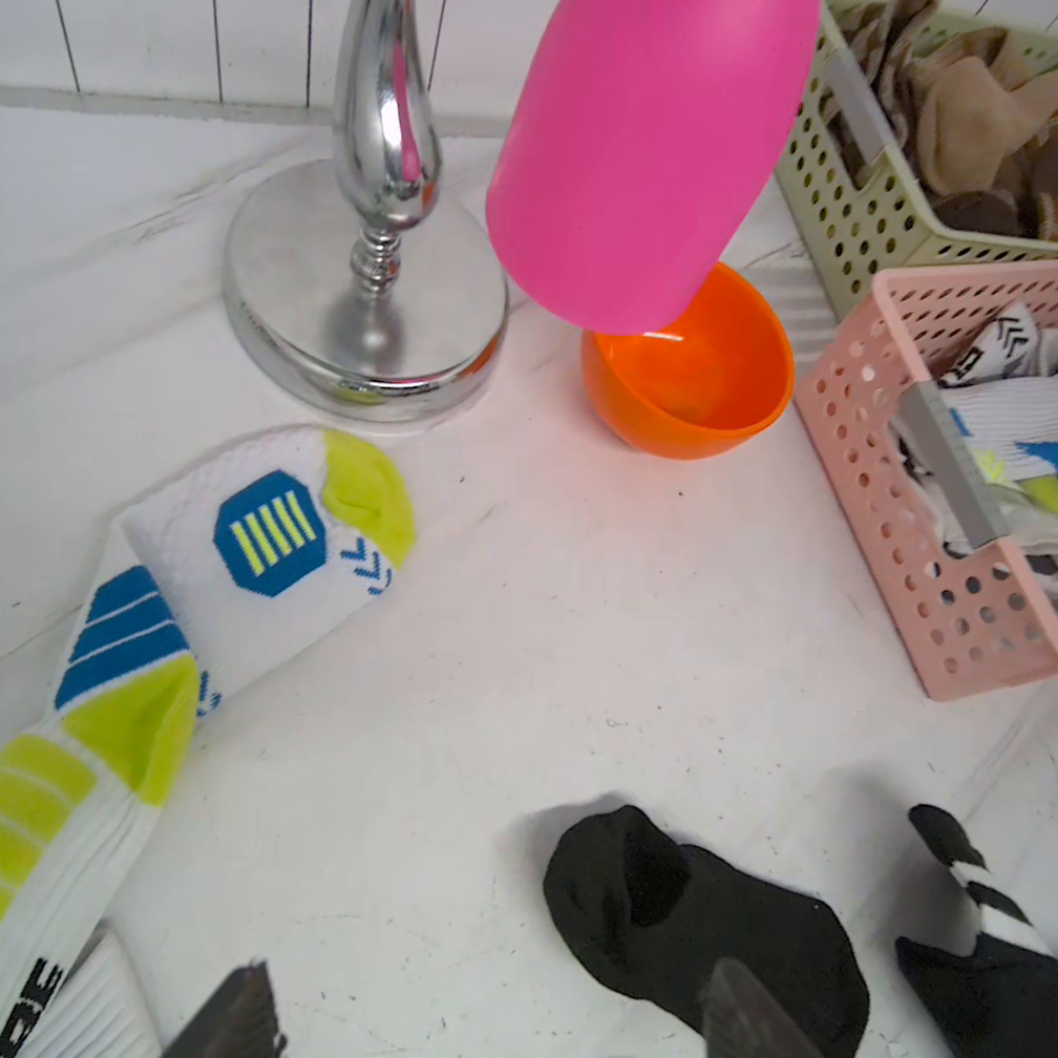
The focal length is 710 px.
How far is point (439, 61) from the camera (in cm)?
45.1
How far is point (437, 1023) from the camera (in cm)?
26.6
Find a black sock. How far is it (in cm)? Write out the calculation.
Pixel: (656, 909)
Opposite edges: (672, 1014), (744, 874)
Size in pixels = √((744 − 672)² + (1014 − 874)²) = 157 px
True size ≈ 6.2 cm
Distance from the camera = focal length × true size ÷ size in pixels = 710 × 6.2 ÷ 157 = 28.0 cm
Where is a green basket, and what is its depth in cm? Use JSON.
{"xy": [873, 227], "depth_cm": 43.7}
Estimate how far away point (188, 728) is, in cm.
26.6
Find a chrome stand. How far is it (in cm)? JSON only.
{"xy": [369, 322], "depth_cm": 34.8}
